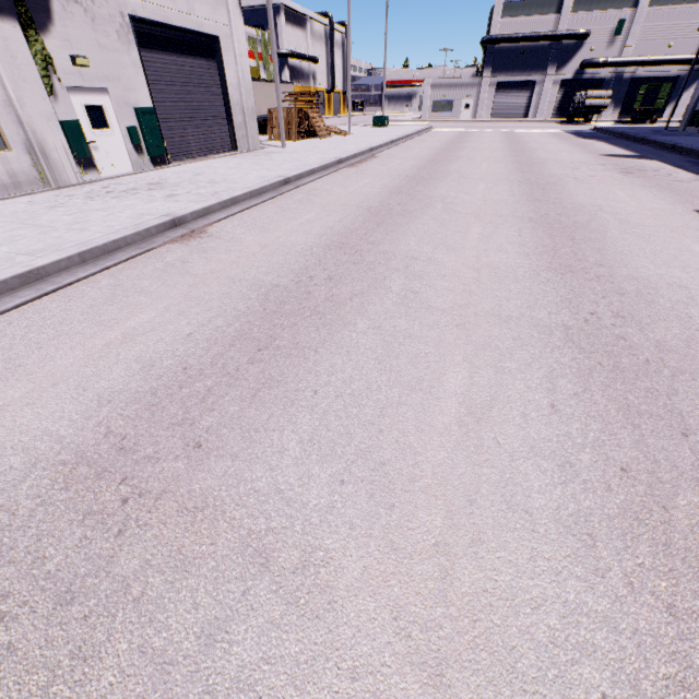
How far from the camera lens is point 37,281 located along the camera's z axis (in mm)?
5062

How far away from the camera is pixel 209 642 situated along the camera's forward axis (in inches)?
66.5

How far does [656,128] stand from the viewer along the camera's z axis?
30.0 m

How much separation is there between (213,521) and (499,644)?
1684 mm

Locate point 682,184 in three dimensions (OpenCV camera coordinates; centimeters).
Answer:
(1044, -520, 1098)

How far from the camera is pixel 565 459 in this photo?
2.54 m

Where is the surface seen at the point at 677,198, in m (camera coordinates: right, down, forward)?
(8.80, -4.05, 9.37)

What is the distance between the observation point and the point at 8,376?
3395 millimetres

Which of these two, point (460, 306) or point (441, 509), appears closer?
point (441, 509)

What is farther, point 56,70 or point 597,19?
point 597,19

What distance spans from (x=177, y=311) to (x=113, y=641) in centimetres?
348

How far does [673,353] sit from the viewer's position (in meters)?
3.60

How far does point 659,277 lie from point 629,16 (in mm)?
60003

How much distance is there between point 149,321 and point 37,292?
6.46 feet

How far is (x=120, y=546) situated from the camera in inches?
81.3

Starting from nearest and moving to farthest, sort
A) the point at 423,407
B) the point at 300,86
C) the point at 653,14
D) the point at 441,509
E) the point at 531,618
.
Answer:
the point at 531,618 < the point at 441,509 < the point at 423,407 < the point at 653,14 < the point at 300,86

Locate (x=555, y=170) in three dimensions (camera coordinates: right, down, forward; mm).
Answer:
(7860, -6818, 13344)

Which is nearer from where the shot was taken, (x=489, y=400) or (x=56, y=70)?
(x=489, y=400)

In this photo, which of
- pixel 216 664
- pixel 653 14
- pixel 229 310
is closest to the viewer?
pixel 216 664

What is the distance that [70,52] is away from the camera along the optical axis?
1043 centimetres

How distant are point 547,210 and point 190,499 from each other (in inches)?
375

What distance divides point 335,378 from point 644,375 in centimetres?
293

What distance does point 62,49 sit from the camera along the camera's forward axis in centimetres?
1023
